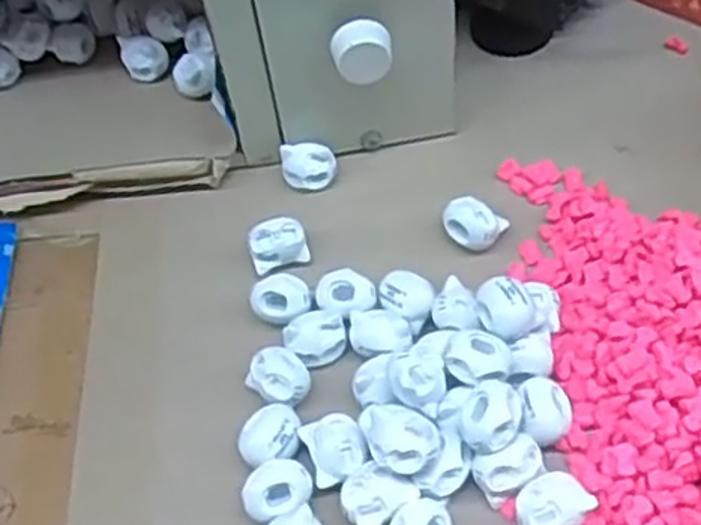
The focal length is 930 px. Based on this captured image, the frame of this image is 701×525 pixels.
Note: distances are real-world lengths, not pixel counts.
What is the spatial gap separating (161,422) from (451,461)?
4.76 inches

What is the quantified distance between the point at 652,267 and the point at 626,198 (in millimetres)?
64

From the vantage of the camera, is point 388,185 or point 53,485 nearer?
point 53,485

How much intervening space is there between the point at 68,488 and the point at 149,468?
0.108ft

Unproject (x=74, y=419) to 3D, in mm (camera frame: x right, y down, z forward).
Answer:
(-114, 65, 385)

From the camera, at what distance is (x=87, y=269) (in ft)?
1.426

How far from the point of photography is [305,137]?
0.448 metres

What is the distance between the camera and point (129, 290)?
16.67 inches

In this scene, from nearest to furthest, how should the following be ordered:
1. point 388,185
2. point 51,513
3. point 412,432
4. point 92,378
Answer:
point 412,432, point 51,513, point 92,378, point 388,185

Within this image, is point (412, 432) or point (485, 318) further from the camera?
point (485, 318)

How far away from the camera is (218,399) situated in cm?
38.2

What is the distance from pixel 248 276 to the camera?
1.388 ft

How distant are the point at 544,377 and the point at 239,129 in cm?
18.9

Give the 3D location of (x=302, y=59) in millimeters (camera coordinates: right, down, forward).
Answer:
(-22, -91, 415)

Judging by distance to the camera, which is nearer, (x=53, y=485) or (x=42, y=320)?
(x=53, y=485)

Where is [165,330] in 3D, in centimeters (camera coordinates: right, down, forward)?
(-8.1, 3.0, 40.7)

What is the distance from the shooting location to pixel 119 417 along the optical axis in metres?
0.382

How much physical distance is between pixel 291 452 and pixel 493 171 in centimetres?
17.1

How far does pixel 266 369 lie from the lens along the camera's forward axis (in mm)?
367

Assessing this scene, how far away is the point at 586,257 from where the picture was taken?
397mm

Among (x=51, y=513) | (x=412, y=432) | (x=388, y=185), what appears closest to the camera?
(x=412, y=432)

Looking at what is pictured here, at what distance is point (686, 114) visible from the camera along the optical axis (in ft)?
1.502

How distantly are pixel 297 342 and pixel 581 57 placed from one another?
0.757 ft
